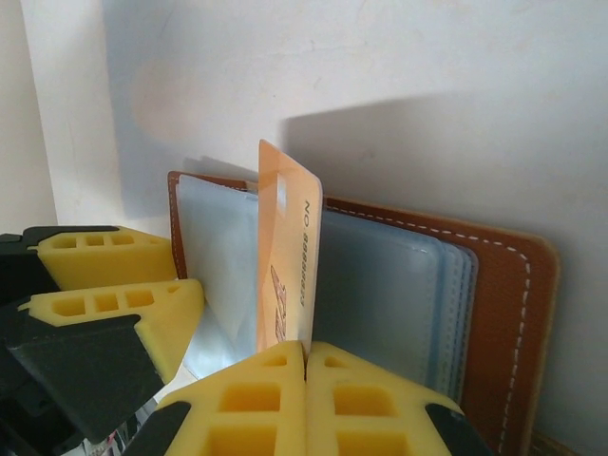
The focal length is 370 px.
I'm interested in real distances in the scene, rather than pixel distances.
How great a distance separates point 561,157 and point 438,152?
2.3 centimetres

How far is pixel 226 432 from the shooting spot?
5.8cm

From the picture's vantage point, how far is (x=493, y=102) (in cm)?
7.1

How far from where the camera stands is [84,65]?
0.975 ft

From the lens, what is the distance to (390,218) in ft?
0.30

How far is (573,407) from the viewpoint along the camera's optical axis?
68mm

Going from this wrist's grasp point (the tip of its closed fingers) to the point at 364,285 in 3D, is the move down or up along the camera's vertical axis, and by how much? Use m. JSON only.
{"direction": "up", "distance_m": 0.019}

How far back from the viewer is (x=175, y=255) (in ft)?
0.61

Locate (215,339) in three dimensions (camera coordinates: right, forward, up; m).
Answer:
(-0.039, 0.165, -0.050)

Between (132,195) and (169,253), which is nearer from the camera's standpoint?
(169,253)

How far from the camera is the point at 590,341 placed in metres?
0.07

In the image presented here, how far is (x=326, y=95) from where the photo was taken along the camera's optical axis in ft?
0.34

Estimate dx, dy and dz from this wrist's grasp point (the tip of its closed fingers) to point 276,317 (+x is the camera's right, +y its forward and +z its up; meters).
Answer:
(-0.008, 0.009, 0.009)

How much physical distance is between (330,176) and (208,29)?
3.42 inches

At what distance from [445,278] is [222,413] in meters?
0.05

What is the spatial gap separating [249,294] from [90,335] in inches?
2.12

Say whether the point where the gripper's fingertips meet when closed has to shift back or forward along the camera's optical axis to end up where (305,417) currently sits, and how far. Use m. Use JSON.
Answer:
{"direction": "back", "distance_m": 0.034}

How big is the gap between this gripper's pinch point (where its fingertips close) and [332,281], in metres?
0.02

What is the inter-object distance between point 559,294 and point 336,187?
5.9 centimetres

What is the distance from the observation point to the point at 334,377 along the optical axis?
2.85 inches

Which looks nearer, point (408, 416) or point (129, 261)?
point (408, 416)

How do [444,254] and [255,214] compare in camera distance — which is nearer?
[444,254]

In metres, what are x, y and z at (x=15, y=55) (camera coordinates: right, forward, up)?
(-0.420, 0.543, 0.253)

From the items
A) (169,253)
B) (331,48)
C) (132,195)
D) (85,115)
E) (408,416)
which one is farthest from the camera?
(85,115)

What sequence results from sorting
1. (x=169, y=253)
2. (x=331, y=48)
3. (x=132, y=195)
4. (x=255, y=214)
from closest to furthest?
(x=331, y=48) < (x=255, y=214) < (x=169, y=253) < (x=132, y=195)

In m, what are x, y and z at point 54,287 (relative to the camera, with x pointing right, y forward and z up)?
(-0.110, 0.165, -0.026)

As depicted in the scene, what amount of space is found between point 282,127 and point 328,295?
55 millimetres
